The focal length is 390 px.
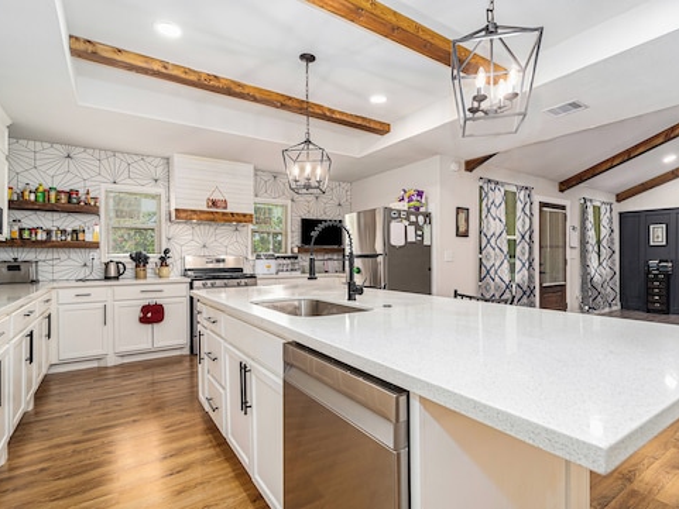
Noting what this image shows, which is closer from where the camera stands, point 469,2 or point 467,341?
point 467,341

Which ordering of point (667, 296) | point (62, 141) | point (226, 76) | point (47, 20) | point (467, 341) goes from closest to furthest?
point (467, 341), point (47, 20), point (226, 76), point (62, 141), point (667, 296)

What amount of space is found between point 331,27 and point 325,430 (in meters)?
2.53

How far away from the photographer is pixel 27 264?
400 cm

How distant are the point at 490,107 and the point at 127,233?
14.6 feet

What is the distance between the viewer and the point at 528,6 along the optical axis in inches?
94.0

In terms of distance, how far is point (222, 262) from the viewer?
5219mm

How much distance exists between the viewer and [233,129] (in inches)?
161

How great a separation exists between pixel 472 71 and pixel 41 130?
405cm

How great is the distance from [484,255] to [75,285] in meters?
4.81

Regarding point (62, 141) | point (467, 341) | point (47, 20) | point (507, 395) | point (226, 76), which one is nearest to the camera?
point (507, 395)

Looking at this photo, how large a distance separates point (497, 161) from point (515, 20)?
3.16 metres

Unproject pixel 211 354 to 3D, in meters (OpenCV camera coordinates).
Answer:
(-0.79, 0.63, 2.53)

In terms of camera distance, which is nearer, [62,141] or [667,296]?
[62,141]

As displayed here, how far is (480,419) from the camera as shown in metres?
0.69

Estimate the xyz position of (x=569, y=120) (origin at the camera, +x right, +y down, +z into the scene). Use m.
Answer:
(2.17, -1.26, 3.57)

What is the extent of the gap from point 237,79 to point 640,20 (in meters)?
2.94

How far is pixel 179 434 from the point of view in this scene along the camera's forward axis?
2595 millimetres

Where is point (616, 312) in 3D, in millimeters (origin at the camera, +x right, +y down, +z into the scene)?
(5364, 1121, 7288)

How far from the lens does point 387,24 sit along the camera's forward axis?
2396 millimetres

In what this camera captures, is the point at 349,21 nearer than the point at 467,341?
No

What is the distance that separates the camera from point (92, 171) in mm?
4674

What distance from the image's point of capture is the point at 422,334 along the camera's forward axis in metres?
1.26
